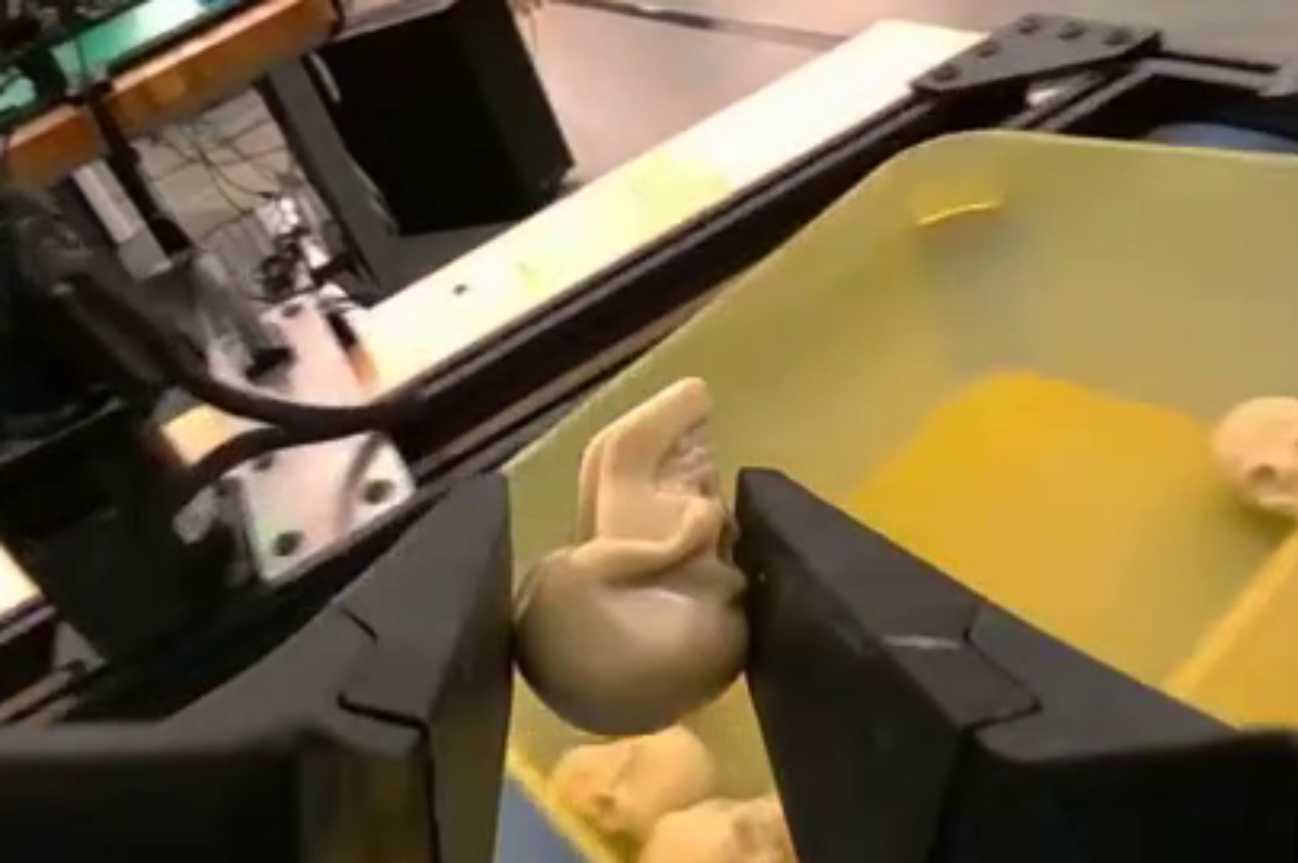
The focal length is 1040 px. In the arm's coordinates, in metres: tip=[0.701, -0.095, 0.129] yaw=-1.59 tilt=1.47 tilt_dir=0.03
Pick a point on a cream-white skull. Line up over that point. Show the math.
Cream-white skull: at (1283, 461)
Going straight down, the gripper lands at: (623, 538)
Offset right in the image: about 0.111 m
Offset up in the image: about 0.085 m
Image right, in the arm's axes = (cos(yaw), sin(yaw)) = (cos(-1.59), sin(-1.59)) = (-0.019, -1.000)
Image up, in the arm's axes = (-sin(yaw), cos(yaw)) = (1.000, -0.019)
Move = offset right * image right + offset up * image up = 0.111 * (-0.019, -1.000) + 0.085 * (1.000, -0.019) = (0.083, -0.113) m
Target = tip + move = (0.701, -0.095) + (0.083, -0.113) = (0.784, -0.208) m
Distance to move = sqrt(0.083^2 + (-0.113)^2) = 0.140 m
Already lined up (within 0.02 m)? 0.140 >= 0.02, so no
